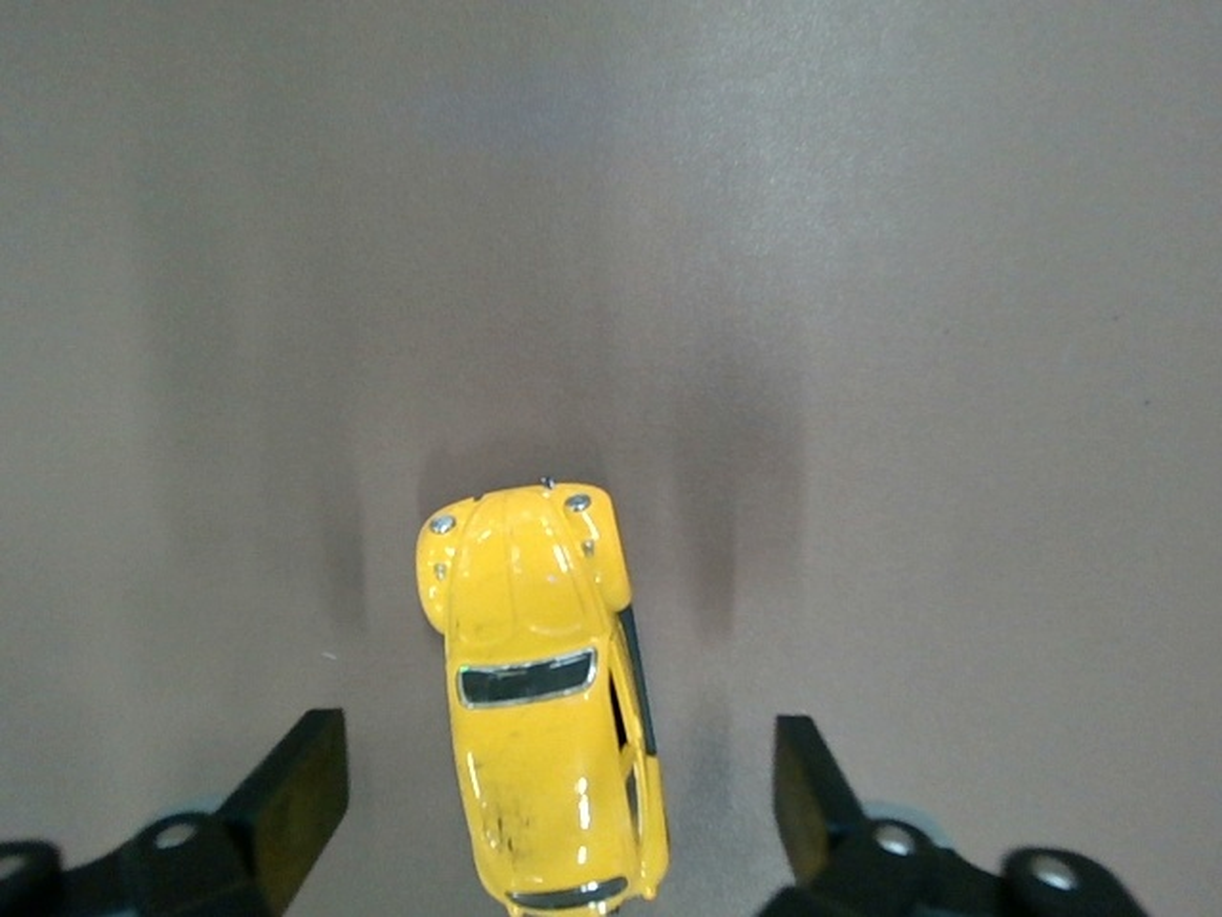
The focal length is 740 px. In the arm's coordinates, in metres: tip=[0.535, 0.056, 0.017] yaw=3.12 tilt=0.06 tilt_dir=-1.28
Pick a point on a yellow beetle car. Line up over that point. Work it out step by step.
Yellow beetle car: at (520, 568)
Going straight down, the gripper lands at: (567, 730)
Gap right in the picture ~ -0.009 m
Gap up in the picture ~ 0.038 m
Picture right, in the arm's axes = (cos(yaw), sin(yaw)) = (cos(3.12), sin(3.12)) = (-1.000, 0.022)
Picture up, in the arm's axes = (-sin(yaw), cos(yaw)) = (-0.022, -1.000)
Move = gap right * picture right + gap up * picture up = -0.009 * (-1.000, 0.022) + 0.038 * (-0.022, -1.000) = (0.008, -0.038) m
Target = tip + move = (0.535, 0.056) + (0.008, -0.038) = (0.543, 0.018) m
Length of the move = sqrt(0.008**2 + (-0.038)**2) = 0.039 m
Lined up already (within 0.02 m)? 0.039 >= 0.02, so no
